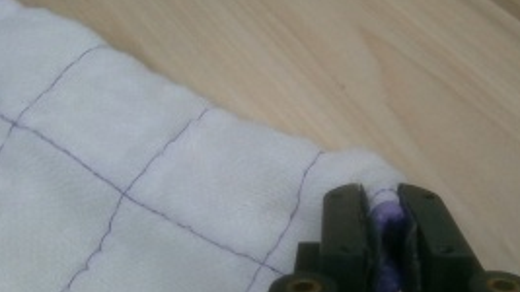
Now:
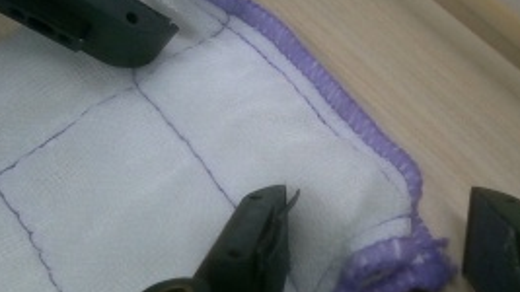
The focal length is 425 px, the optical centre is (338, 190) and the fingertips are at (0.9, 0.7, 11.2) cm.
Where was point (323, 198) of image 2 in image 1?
[351, 64]
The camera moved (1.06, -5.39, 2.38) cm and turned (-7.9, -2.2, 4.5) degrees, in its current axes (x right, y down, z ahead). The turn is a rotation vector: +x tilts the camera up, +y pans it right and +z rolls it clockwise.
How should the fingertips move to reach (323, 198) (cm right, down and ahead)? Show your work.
Match in image 1: (351, 64)
Lens distortion: small
With the camera's turn undone = (351, 64) rotated by (7.9, 2.2, -4.5) degrees = (356, -4)
Parallax in y = -4 - 198 = -202 px
Pixels from centre = -4 - 190 = -194 px
Depth = (focal length * move down - pixels from centre * move ahead) / parallax = (425 * (-5.39) - (-194) * 2.38) / (-202) = (-2290.75 - (-461.72)) / (-202) = -1829.03 / (-202) = 9.1 cm
Right of the camera = (x - centre x) * depth / focal length = (323 - 338) * 9.1 / 425 = -0.3 cm
Down from the camera = (y - centre y) * depth / focal length = (198 - 190) * 9.1 / 425 = 0.2 cm
From the fingertips = (right, down, depth) - fingertips = (-0.3, 0.2, 9.1) - (0.9, 0.7, 11.2) = (-1.2, -0.5, -2.1) cm
Is that point where the fingertips would close? maybe
